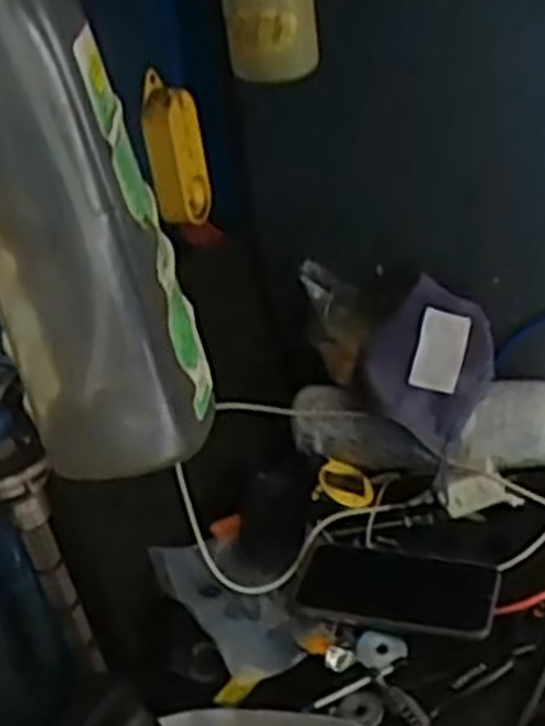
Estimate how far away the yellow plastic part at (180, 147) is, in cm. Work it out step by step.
Edges: (154, 68), (183, 227)
True size ~ 13.3 cm
Size in pixels = sqrt((183 - 154)**2 + (227 - 68)**2) = 162 px
Focal length ~ 990 px
Distance from the camera = focal length * true size / size in pixels = 990 * 13.3 / 162 = 81.3 cm
